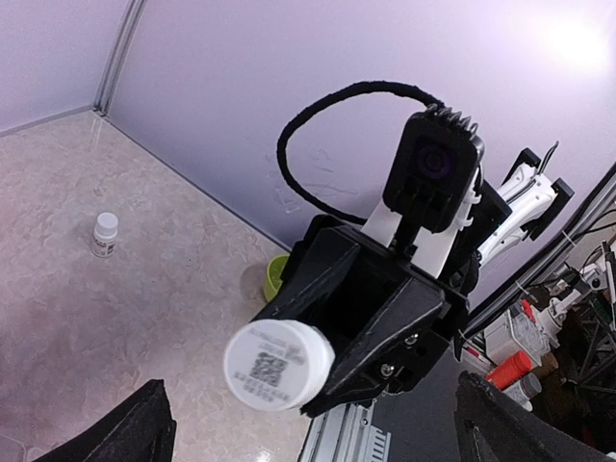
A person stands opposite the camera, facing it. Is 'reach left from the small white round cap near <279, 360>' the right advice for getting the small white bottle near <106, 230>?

no

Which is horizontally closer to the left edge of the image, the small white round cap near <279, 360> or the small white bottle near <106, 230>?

the small white bottle

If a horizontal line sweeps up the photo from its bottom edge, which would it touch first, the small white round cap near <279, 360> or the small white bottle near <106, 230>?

the small white round cap

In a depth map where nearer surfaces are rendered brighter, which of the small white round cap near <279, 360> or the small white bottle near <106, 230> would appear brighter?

the small white round cap

